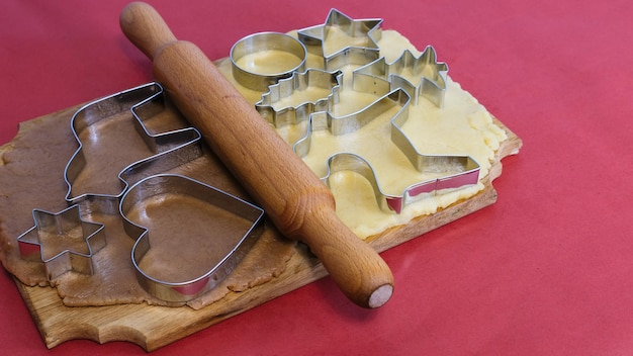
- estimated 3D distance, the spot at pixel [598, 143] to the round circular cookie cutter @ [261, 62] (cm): 30.1
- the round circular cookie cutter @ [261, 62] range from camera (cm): 111.8
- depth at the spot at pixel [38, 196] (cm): 95.7
